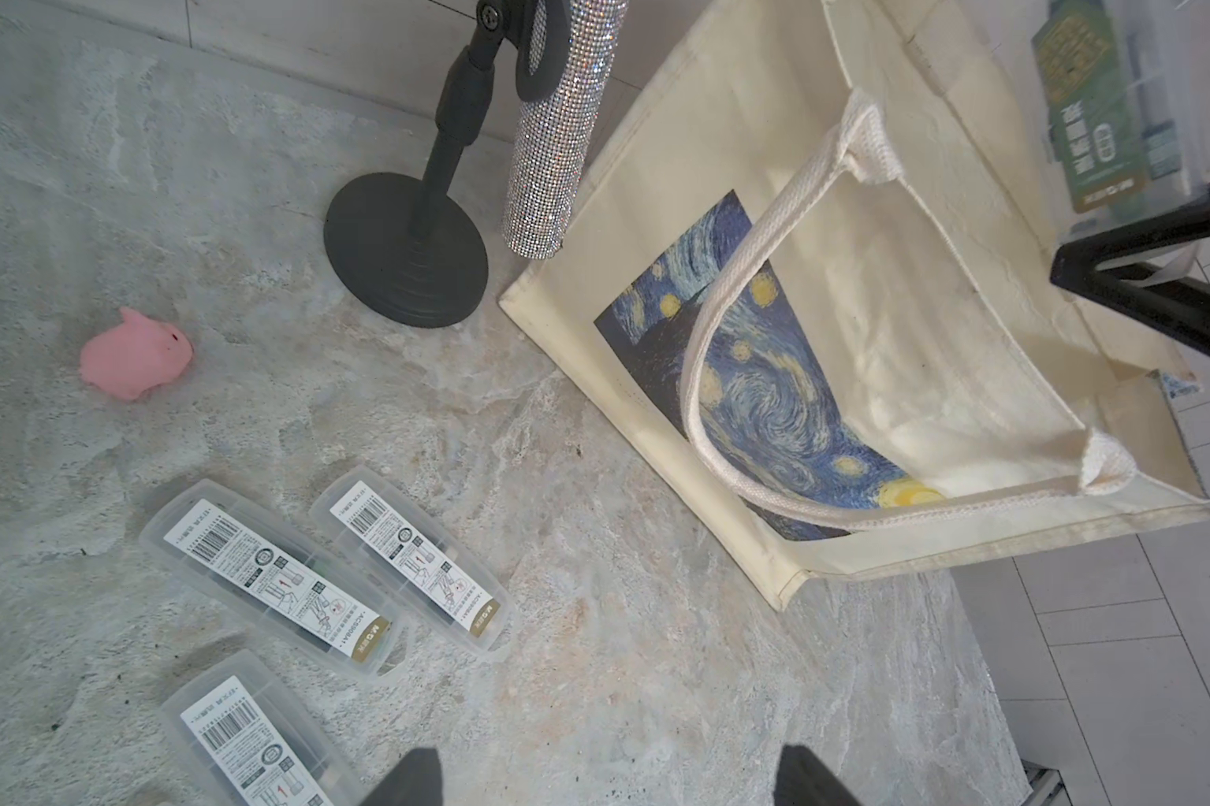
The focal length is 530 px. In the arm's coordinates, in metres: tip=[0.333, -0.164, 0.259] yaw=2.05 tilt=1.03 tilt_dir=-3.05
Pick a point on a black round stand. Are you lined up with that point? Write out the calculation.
Black round stand: pixel (417, 270)
Spot straight below the gripper: (367, 744)
Error right in the image: about -0.024 m (as if seen from straight overhead; perspective puts the point's pixel right of the landing spot)
Error up in the image: about 0.279 m
Image right, in the arm's axes = (cos(yaw), sin(yaw)) = (cos(2.05), sin(2.05)) = (-0.461, 0.887)
Image up, in the arm's axes = (-sin(yaw), cos(yaw)) = (-0.887, -0.461)
Move = error right * image right + error up * image up = -0.024 * (-0.461, 0.887) + 0.279 * (-0.887, -0.461) = (-0.236, -0.150) m
Target = tip + move = (0.333, -0.164) + (-0.236, -0.150) = (0.097, -0.314) m
Distance to move = sqrt((-0.236)^2 + (-0.150)^2) = 0.280 m
Lined up (within 0.02 m)? 0.280 >= 0.02, so no
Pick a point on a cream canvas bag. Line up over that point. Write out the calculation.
Cream canvas bag: pixel (911, 398)
Spot straight below the gripper: (367, 744)
Error right in the image: about 0.177 m
Error up in the image: about 0.139 m
Image right, in the arm's axes = (cos(yaw), sin(yaw)) = (cos(2.05), sin(2.05)) = (-0.461, 0.887)
Image up, in the arm's axes = (-sin(yaw), cos(yaw)) = (-0.887, -0.461)
Move = error right * image right + error up * image up = 0.177 * (-0.461, 0.887) + 0.139 * (-0.887, -0.461) = (-0.205, 0.093) m
Target = tip + move = (0.333, -0.164) + (-0.205, 0.093) = (0.128, -0.071) m
Distance to move = sqrt((-0.205)^2 + 0.093^2) = 0.225 m
Already lined up (within 0.02 m)? 0.225 >= 0.02, so no
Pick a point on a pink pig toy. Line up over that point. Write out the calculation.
Pink pig toy: pixel (139, 355)
Spot straight below the gripper: (367, 744)
Error right in the image: about -0.142 m
Error up in the image: about 0.164 m
Image right, in the arm's axes = (cos(yaw), sin(yaw)) = (cos(2.05), sin(2.05)) = (-0.461, 0.887)
Image up, in the arm's axes = (-sin(yaw), cos(yaw)) = (-0.887, -0.461)
Move = error right * image right + error up * image up = -0.142 * (-0.461, 0.887) + 0.164 * (-0.887, -0.461) = (-0.080, -0.202) m
Target = tip + move = (0.333, -0.164) + (-0.080, -0.202) = (0.253, -0.366) m
Distance to move = sqrt((-0.080)^2 + (-0.202)^2) = 0.217 m
Already lined up (within 0.02 m)? 0.217 >= 0.02, so no
